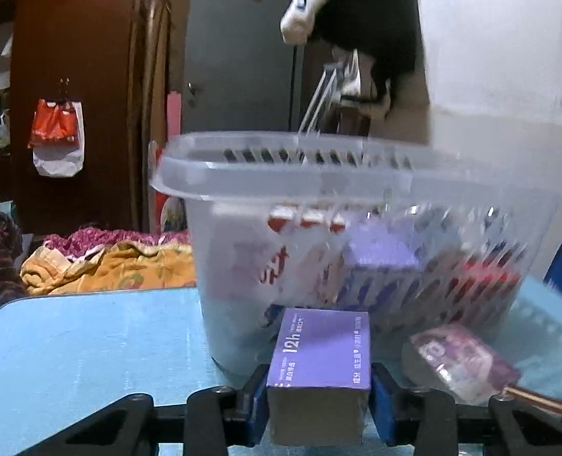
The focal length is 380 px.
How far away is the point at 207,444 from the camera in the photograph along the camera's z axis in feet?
0.232

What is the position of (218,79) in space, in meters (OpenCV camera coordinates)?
(-0.441, -1.031, 2.460)

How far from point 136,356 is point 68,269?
0.858 m

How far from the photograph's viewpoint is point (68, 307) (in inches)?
11.19

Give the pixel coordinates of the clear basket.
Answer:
(350, 231)

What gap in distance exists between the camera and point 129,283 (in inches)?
33.98

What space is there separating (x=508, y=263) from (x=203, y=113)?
2523 mm

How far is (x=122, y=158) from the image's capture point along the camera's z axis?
2.135 metres

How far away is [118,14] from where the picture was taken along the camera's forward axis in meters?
1.847

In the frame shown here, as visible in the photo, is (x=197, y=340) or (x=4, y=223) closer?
(x=197, y=340)

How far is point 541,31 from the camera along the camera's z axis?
692 mm

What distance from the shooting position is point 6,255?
74.6cm

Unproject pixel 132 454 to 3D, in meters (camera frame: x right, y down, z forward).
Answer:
(-0.033, 0.046, 0.065)

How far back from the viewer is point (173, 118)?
247.6 cm

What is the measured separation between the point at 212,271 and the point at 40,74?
2379 mm

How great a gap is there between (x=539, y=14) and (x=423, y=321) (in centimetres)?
94.4

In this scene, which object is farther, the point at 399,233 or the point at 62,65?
the point at 62,65
